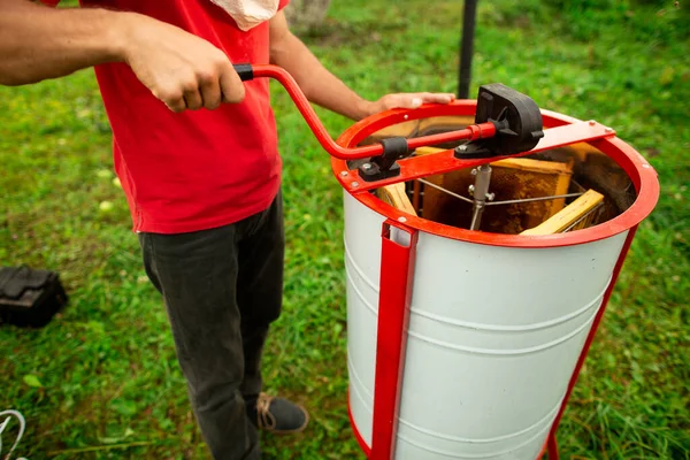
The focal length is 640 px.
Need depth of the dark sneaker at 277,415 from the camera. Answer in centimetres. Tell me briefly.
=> Along the camera's viewing axis, the dark sneaker at 277,415 is 160.5 cm out.
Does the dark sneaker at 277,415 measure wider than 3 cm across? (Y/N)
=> Y.
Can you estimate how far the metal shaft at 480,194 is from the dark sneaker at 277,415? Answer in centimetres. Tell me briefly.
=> Between the dark sneaker at 277,415 and the metal shaft at 480,194, the distance is 80.0 cm.
